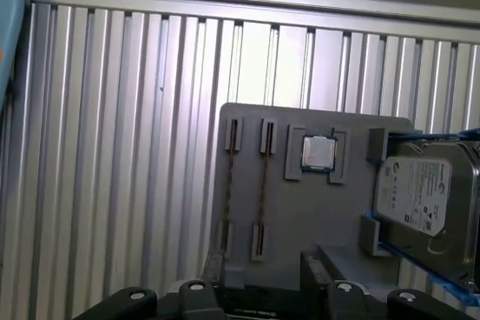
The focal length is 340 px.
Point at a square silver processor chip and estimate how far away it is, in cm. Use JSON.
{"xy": [319, 148], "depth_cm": 35.4}
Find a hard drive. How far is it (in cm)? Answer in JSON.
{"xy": [433, 206], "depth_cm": 26.3}
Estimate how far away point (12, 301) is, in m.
0.372
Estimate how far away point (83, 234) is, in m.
0.369
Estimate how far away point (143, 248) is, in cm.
37.1
